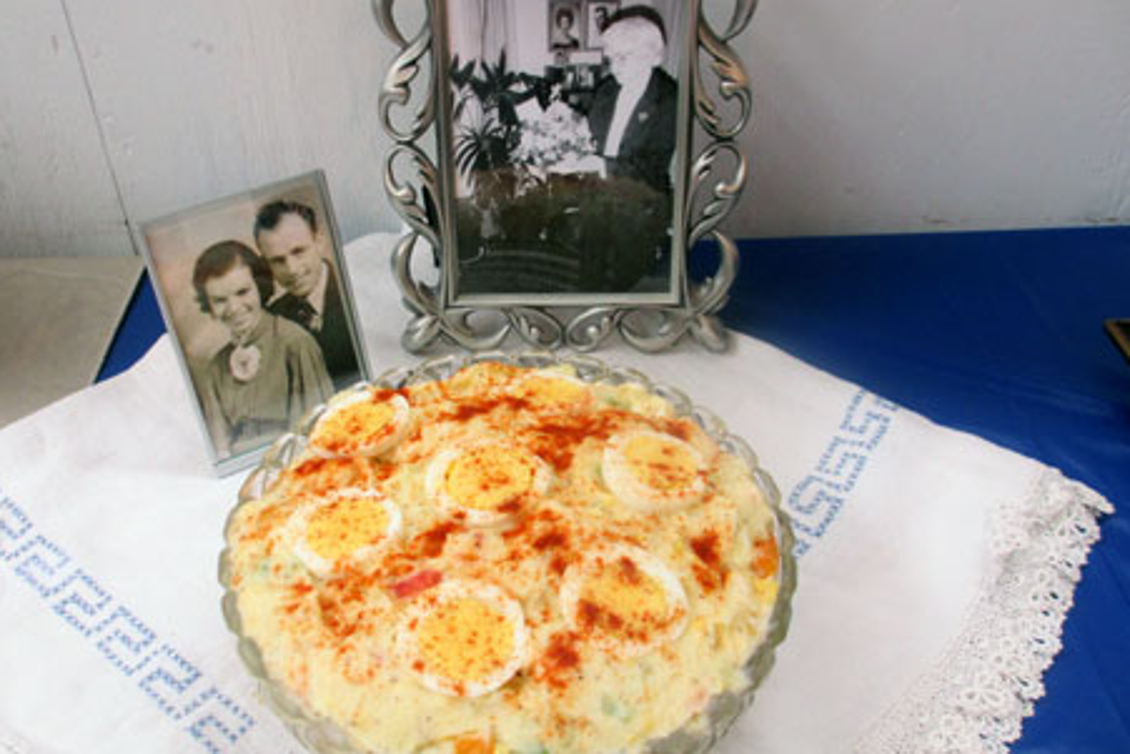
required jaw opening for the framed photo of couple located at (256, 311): 9.0 centimetres
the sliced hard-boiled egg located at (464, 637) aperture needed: 4.1 centimetres
